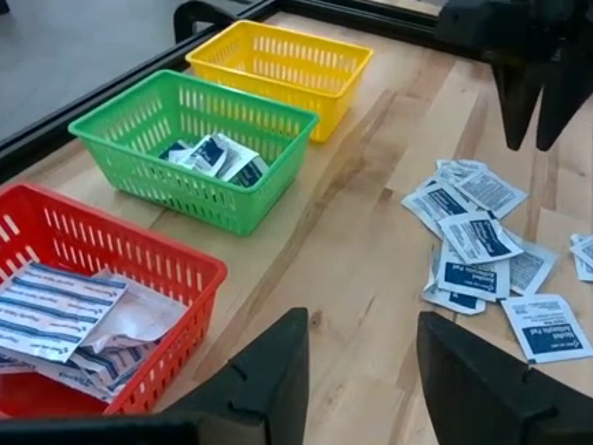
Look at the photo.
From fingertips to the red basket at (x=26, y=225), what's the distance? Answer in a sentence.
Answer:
The Euclidean distance from the gripper fingertips to the red basket at (x=26, y=225) is 26.0 cm.
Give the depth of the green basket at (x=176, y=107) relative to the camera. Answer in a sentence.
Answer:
As far as I can tell, the green basket at (x=176, y=107) is 39.4 cm from the camera.
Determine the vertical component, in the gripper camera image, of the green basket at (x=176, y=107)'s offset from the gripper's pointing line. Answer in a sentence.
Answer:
The TCP, moving up or down in the tool frame to center on the green basket at (x=176, y=107), needs to go 4.1 cm up.
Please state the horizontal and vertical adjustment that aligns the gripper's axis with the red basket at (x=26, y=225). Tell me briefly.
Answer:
Move 19.8 cm left and 2.4 cm down.
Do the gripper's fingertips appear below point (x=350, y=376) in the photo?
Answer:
No.
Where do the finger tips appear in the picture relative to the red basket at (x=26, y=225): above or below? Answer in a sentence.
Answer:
In the picture, the finger tips are below the red basket at (x=26, y=225).
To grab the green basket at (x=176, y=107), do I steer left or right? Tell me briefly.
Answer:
The green basket at (x=176, y=107) lies to the gripper's left.
